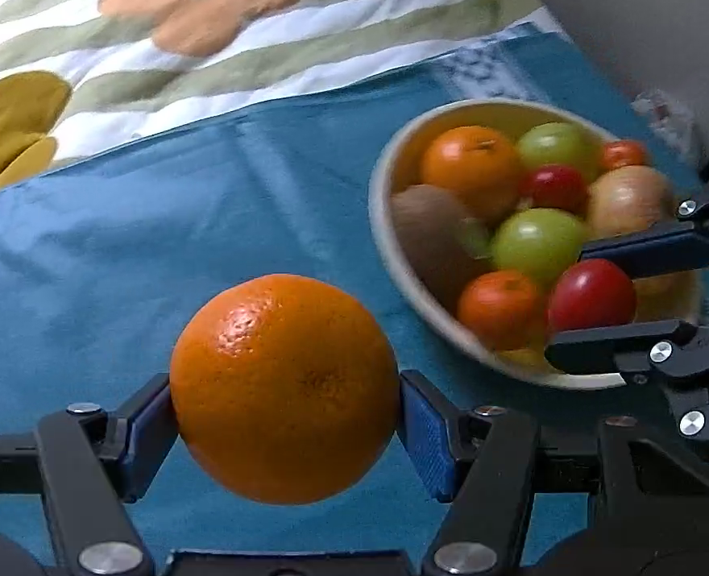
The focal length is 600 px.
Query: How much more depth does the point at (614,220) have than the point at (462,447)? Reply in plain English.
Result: Approximately 18.8 cm.
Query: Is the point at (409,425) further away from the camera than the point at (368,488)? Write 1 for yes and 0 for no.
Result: 0
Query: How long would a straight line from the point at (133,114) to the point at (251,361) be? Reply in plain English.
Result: Approximately 60.2 cm.
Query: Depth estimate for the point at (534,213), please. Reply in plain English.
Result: Roughly 29.7 cm.
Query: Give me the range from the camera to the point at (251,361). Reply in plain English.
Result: Looks like 12.4 cm.
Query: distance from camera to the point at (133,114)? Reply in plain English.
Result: About 63.7 cm from the camera.
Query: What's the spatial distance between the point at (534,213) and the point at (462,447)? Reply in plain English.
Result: Roughly 21.7 cm.
